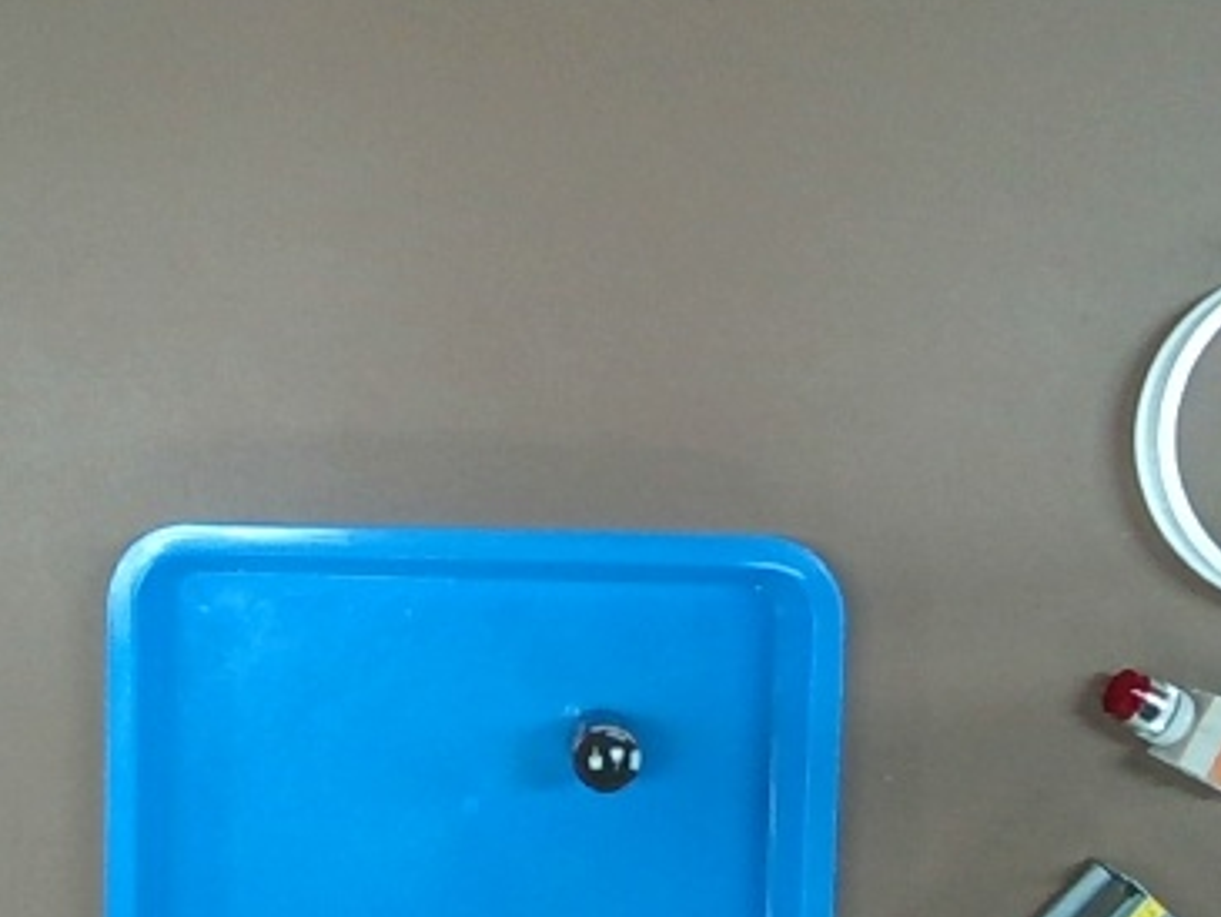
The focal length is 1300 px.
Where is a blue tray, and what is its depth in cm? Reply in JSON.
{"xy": [379, 895], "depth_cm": 61.7}
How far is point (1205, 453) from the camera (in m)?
0.61
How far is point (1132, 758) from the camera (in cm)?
61.4
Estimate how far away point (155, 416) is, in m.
0.61
